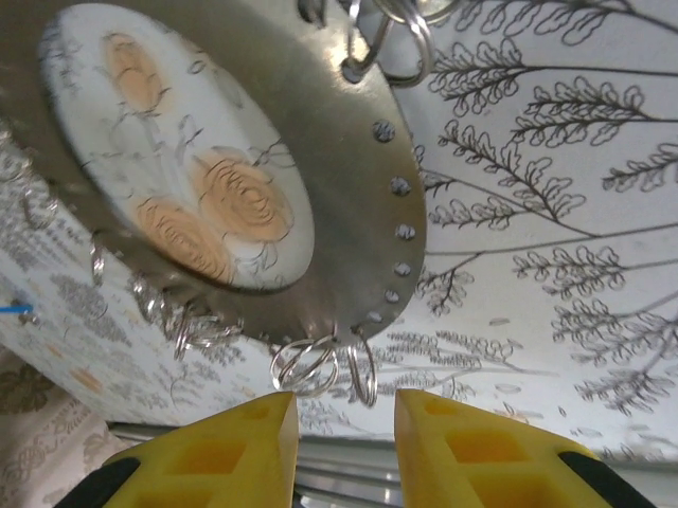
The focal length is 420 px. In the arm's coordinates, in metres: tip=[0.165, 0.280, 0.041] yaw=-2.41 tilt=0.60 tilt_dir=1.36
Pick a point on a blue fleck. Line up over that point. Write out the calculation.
Blue fleck: pixel (13, 310)
Where the gripper would land: (397, 319)
Error right in the picture ≈ -0.269 m
Error up in the picture ≈ -0.135 m (measured in the arm's xy plane; from this camera angle, the point appears above the landing spot)
Picture right, in the arm's axes = (cos(yaw), sin(yaw)) = (cos(-2.41), sin(-2.41)) = (-0.744, -0.668)
Picture up, in the arm's axes = (-sin(yaw), cos(yaw)) = (0.668, -0.744)
Move = error right × picture right + error up × picture up = -0.269 × (-0.744, -0.668) + (-0.135) × (0.668, -0.744) = (0.110, 0.280) m
New position = tip + move = (0.165, 0.280) + (0.110, 0.280) = (0.275, 0.560) m
Distance to move = √(0.110² + 0.280²) = 0.301 m
Lined up to begin with (within 0.02 m)? 0.301 ≥ 0.02, so no
